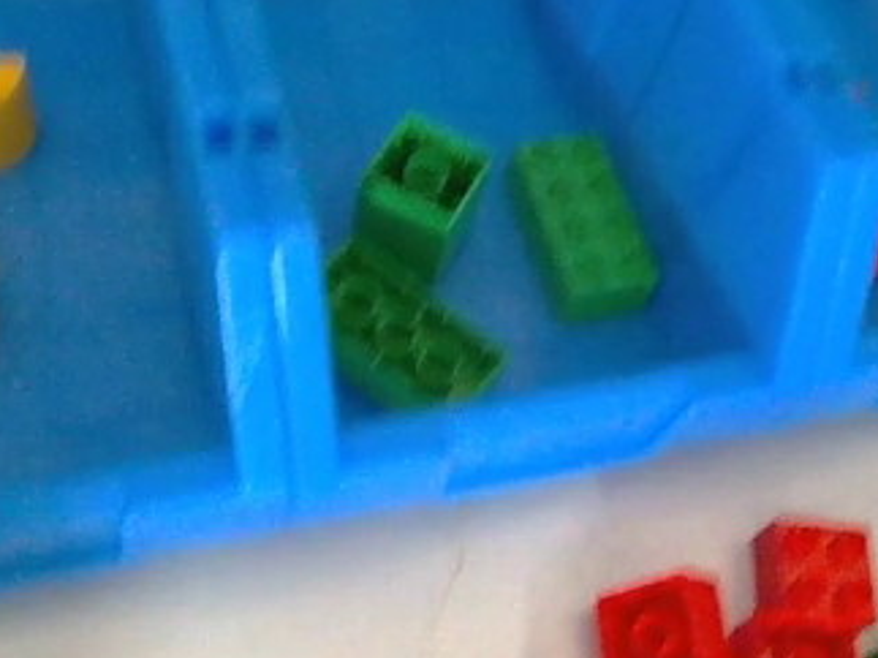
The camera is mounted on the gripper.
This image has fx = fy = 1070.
### Does the width of the green brick at [588, 237] exceed 2 centimetres? Reply YES or NO.
YES

### please estimate depth for the green brick at [588, 237]
35.9 centimetres

### Need the green brick at [588, 237]'s length.
6.5 centimetres

### Find the depth of the green lego at [406, 352].
32.8 centimetres

### Please give distance of the green lego at [406, 352] from the green brick at [588, 237].
7.8 centimetres

